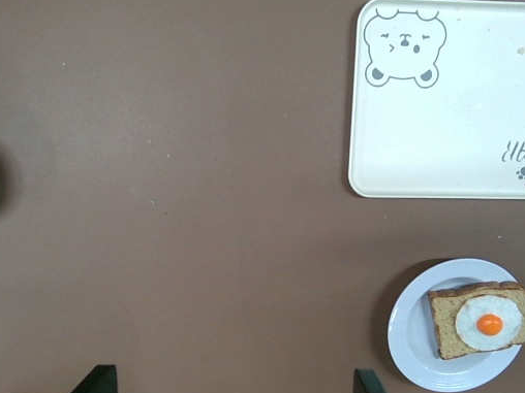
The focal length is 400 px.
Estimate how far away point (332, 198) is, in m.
0.590
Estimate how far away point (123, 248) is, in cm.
59.1
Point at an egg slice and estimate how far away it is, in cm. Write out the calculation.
Location: (489, 320)
Edges: (456, 322), (521, 322)
Span in pixels = 521 - 456 = 65 px
True span ≈ 9.5 cm
Distance from the camera = focal length × true span / span in pixels = 400 × 9.5 / 65 = 58.5 cm
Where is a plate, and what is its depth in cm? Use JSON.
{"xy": [410, 332], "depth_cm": 61.9}
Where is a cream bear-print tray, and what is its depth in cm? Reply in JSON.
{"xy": [470, 98], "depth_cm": 56.8}
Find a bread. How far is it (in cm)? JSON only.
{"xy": [448, 302], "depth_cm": 58.3}
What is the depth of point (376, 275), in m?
0.619
